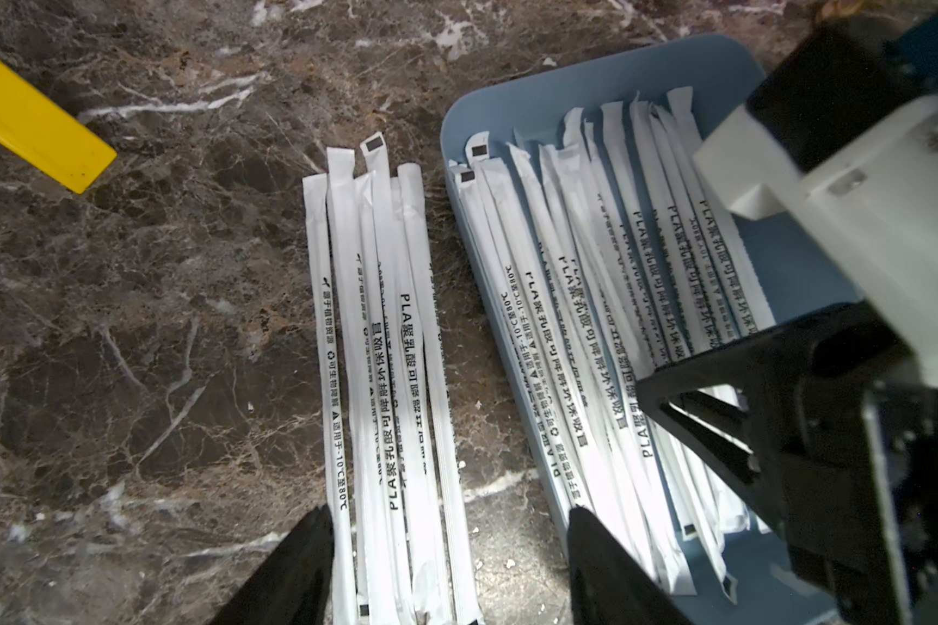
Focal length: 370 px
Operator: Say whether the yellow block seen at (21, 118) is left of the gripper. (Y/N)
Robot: Y
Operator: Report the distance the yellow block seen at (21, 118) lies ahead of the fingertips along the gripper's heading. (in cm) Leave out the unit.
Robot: 13.4
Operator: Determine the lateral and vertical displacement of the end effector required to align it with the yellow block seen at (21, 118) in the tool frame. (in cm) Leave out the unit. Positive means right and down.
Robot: [-20.2, -8.9]
